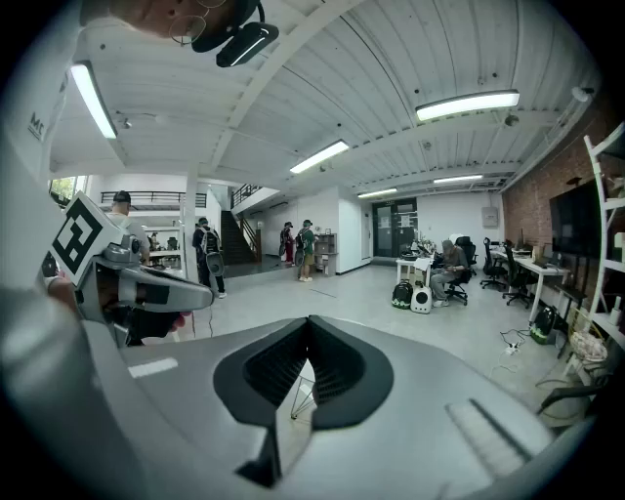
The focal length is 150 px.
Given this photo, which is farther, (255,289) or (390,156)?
(255,289)

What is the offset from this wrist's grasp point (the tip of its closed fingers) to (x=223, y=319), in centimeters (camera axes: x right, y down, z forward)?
(-127.3, 104.0, 180.4)

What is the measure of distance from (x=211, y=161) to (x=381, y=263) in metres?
6.324

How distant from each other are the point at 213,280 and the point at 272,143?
280.1 cm

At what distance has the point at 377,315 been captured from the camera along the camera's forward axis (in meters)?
1.970

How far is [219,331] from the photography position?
161.5 centimetres

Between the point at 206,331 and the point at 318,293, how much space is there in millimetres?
2159

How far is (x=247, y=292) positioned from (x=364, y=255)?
4.260 metres

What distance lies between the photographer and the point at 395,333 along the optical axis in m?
1.502

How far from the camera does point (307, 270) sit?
395.9cm

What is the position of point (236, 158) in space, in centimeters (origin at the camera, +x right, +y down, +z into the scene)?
(-145.3, -179.0, 257.0)

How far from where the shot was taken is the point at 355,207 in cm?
488.6

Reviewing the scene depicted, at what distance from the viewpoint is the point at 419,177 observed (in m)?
3.085

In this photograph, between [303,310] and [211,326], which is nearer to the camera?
[211,326]

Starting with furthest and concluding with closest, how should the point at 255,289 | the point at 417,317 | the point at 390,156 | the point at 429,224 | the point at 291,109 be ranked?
the point at 429,224, the point at 255,289, the point at 390,156, the point at 417,317, the point at 291,109

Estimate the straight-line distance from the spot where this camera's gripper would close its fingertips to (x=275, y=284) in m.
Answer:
3.788

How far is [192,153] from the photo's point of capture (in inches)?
83.64

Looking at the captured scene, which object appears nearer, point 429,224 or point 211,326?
point 211,326

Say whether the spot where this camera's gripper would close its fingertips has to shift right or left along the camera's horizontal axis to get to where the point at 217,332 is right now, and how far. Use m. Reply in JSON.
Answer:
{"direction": "left", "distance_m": 1.177}

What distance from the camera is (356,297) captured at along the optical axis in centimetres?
272.9

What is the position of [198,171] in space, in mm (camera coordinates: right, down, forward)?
(-2349, -1619, 2536)

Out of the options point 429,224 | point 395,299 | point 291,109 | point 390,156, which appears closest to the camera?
point 291,109

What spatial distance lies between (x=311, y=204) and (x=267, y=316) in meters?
3.909

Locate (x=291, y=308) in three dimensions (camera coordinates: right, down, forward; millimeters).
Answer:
(-292, 1042, 2404)

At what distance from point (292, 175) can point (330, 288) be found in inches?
117.92

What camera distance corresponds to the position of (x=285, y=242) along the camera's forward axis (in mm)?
4986

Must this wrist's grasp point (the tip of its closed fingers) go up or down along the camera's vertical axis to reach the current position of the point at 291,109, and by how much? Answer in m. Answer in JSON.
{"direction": "up", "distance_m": 1.799}
